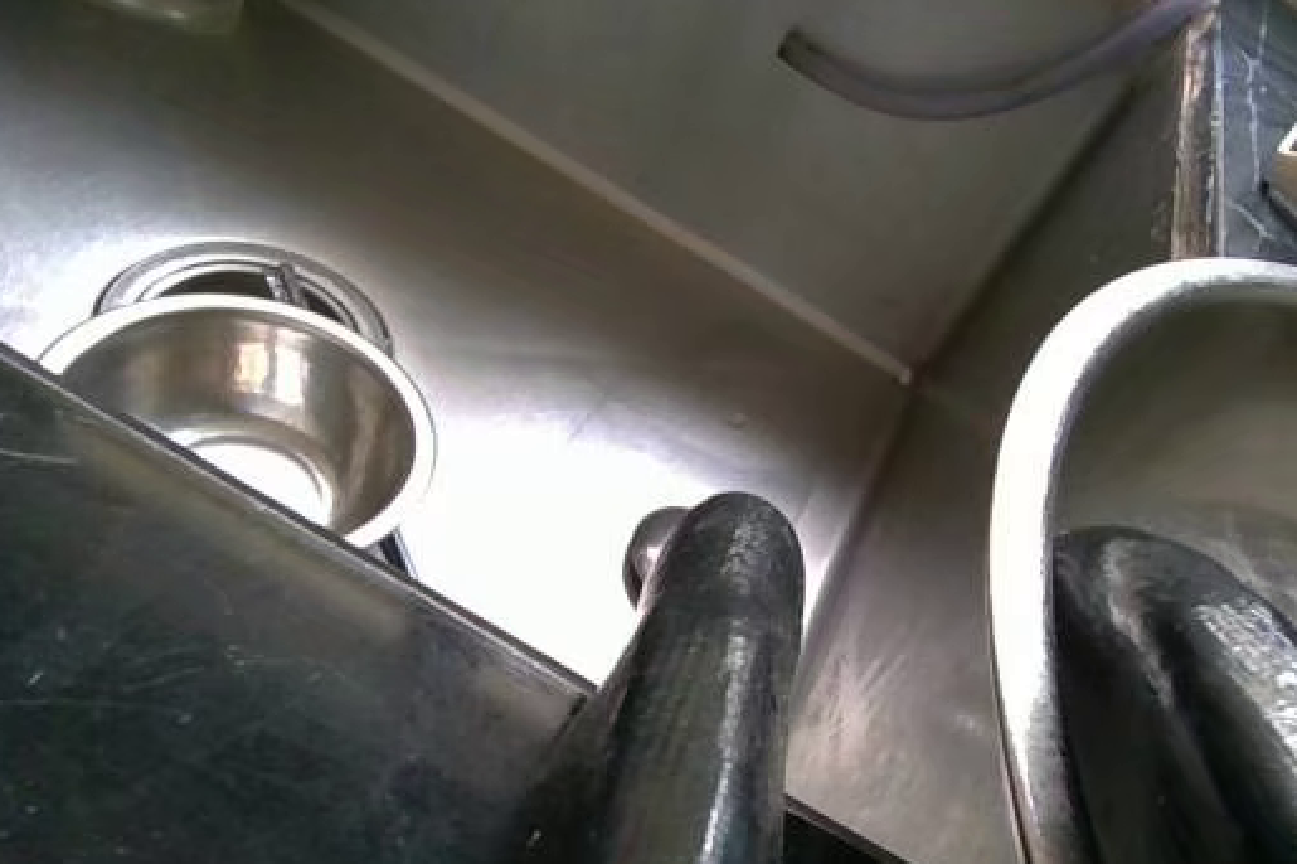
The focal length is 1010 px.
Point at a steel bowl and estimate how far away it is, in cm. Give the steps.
Position in the image: (268, 389)
Edge pixels: (118, 309), (425, 477)
Apparent size = √((425 − 118)² + (477 − 309)²) = 350 px
Real size ≈ 12.1 cm
Distance from the camera = focal length × real size ÷ apparent size = 1010 × 12.1 ÷ 350 = 34.9 cm
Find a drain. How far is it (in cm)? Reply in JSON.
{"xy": [217, 268], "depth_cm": 43.2}
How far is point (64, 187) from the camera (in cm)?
42.6
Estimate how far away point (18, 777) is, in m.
0.070
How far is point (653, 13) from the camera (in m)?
0.487
